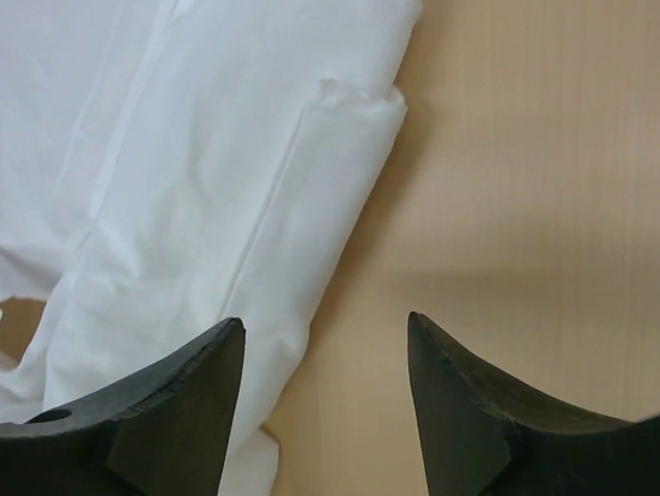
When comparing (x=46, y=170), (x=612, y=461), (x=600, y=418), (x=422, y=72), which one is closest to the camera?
(x=612, y=461)

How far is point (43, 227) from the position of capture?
345 millimetres

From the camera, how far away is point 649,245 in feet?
0.55

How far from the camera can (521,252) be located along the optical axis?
0.619 ft

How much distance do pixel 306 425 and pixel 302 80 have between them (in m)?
0.18

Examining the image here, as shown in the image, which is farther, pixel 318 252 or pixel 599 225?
pixel 318 252

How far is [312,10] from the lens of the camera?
22.2cm

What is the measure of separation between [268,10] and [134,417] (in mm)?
213

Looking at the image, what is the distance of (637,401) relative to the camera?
173 millimetres

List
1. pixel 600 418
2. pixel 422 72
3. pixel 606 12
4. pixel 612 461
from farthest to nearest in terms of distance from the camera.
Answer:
1. pixel 422 72
2. pixel 606 12
3. pixel 600 418
4. pixel 612 461

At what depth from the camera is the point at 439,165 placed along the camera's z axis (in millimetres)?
201

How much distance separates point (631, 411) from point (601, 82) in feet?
0.41

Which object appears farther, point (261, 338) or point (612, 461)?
point (261, 338)

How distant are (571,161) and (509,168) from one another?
0.02 meters

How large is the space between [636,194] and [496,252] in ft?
0.18

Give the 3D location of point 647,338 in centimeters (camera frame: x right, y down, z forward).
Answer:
(11.8, 3.3, 17.0)

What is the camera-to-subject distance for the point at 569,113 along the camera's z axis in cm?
17.5

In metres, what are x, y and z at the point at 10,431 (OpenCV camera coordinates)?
(-0.043, 0.025, 0.063)

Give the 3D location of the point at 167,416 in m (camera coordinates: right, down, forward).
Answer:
(-0.029, 0.030, 0.085)

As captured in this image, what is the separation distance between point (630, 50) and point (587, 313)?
9.5cm

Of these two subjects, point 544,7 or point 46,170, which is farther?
point 46,170

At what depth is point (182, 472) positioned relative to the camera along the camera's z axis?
92mm

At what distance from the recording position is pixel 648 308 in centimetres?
16.9
